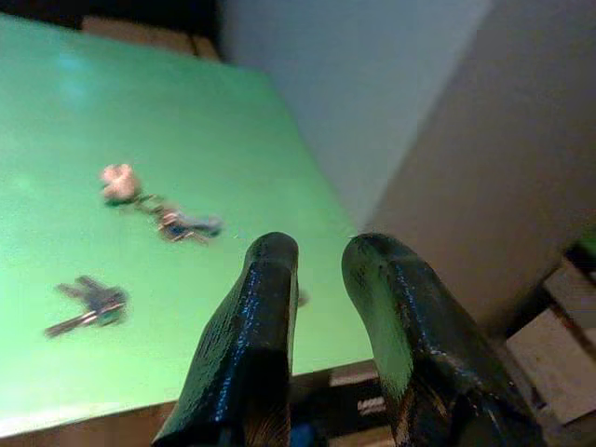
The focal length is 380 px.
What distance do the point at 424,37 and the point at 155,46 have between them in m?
0.746

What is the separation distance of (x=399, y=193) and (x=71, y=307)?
0.334m

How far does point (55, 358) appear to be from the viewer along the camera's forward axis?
258 millimetres

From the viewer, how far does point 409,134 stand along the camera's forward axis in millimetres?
382

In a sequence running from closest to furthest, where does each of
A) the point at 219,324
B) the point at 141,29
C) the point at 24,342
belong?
the point at 219,324 → the point at 24,342 → the point at 141,29

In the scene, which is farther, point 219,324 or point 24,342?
point 24,342

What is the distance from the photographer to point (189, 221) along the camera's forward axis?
37.6 centimetres

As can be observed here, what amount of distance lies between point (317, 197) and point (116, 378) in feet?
1.017

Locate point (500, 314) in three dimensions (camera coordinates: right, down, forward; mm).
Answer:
(431, 194, 797)

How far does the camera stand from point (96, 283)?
304 mm

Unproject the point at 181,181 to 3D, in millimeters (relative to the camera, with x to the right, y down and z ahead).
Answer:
(-130, -47, 423)

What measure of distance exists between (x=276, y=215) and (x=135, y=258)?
16.3 cm

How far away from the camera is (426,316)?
0.064 m

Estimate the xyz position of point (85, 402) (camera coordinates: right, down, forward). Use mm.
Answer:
(-138, 117, 246)

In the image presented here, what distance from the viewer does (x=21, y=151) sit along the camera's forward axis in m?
0.380

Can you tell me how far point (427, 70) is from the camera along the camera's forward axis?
14.12 inches

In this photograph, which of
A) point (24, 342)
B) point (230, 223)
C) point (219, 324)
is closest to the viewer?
point (219, 324)

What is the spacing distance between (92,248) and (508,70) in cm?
40.8

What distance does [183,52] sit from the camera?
0.916 m

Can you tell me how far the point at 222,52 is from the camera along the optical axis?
922 mm

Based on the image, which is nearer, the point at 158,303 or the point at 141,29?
the point at 158,303

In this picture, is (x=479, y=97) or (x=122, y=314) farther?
(x=479, y=97)

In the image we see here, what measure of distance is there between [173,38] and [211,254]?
80.5 centimetres
